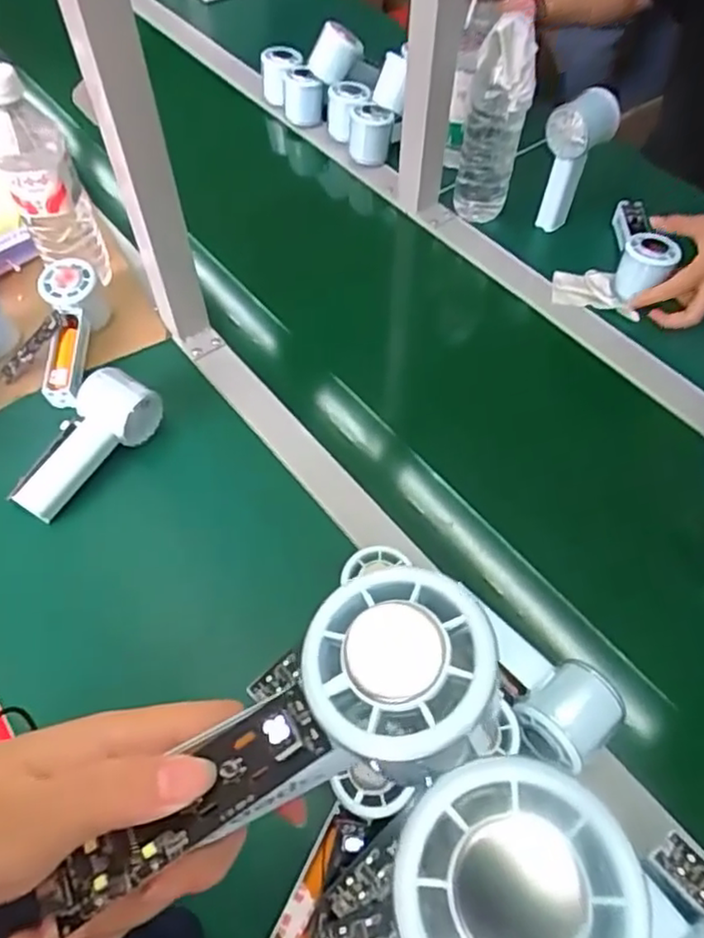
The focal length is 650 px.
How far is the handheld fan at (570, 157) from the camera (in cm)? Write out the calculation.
Edges: (610, 91), (534, 224)
Actual span ~ 18.0 cm
Span in the image = sqrt((610 - 534)**2 + (224 - 91)**2) = 153 px
Distance = focal length * actual span / span in the image = 650 * 18.0 / 153 = 76.5 cm
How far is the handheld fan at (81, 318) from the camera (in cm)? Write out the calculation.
Edges: (66, 258), (72, 407)
Actual span ~ 15.3 cm
Span in the image = sqrt((72 - 66)**2 + (407 - 258)**2) = 149 px
Distance = focal length * actual span / span in the image = 650 * 15.3 / 149 = 66.7 cm
